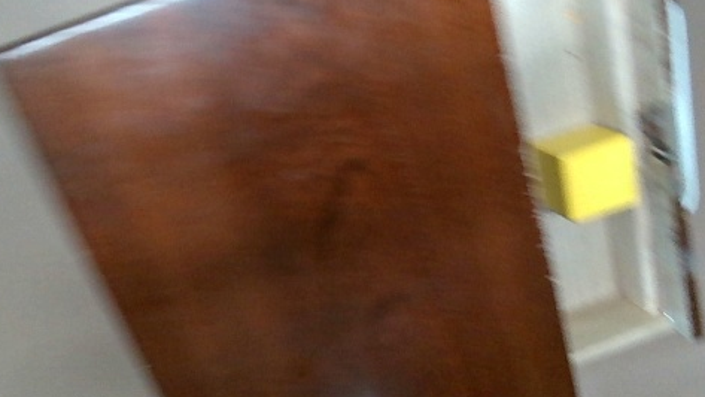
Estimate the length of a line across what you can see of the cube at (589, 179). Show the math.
Physical span ≈ 6.6 cm
Edges: (579, 127), (596, 216)
Apparent span = sqrt((596 - 579)^2 + (216 - 127)^2) = 91 px
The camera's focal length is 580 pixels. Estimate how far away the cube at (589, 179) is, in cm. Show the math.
Distance from the camera = focal length * physical span / apparent span = 580 * 6.6 / 91 = 42.1 cm
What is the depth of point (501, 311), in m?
0.361
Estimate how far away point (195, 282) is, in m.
0.330
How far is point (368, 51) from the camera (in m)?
0.301
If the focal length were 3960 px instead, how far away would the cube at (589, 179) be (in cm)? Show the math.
Distance from the camera = focal length * physical span / apparent span = 3960 * 6.6 / 91 = 287.2 cm
